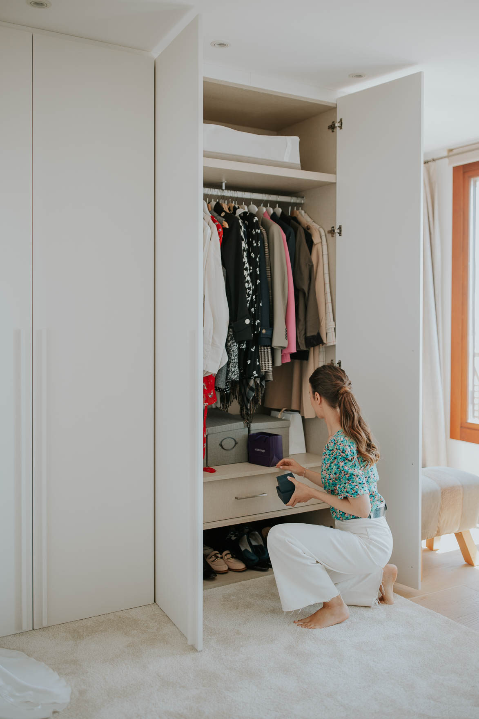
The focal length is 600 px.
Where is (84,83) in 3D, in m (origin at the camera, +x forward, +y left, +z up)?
(2.55, 0.66, 1.18)

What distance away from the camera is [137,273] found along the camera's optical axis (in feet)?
8.85

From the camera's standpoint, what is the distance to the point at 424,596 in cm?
295

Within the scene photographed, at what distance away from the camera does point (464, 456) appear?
442 cm

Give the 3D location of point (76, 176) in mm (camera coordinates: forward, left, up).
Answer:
(2553, 701, 786)

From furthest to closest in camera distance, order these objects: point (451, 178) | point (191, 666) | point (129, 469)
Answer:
point (451, 178), point (129, 469), point (191, 666)

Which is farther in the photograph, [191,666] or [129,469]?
[129,469]

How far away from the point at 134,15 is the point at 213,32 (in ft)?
1.27

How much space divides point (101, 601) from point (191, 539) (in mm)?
626

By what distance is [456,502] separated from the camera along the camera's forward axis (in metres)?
3.31

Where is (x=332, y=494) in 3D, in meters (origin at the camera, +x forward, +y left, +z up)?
(2.73, -0.43, -0.62)

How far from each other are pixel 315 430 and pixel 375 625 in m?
1.18

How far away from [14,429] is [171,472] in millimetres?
677

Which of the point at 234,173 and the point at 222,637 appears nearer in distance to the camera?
the point at 222,637

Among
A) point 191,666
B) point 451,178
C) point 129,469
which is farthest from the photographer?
point 451,178

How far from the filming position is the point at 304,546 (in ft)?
8.57

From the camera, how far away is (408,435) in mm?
2943

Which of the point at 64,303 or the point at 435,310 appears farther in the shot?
the point at 435,310

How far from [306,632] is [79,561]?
103 cm

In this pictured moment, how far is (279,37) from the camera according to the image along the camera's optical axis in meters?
2.67

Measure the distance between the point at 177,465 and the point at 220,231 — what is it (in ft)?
3.82

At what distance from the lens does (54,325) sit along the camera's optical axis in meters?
2.53

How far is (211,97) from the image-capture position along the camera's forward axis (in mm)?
3062
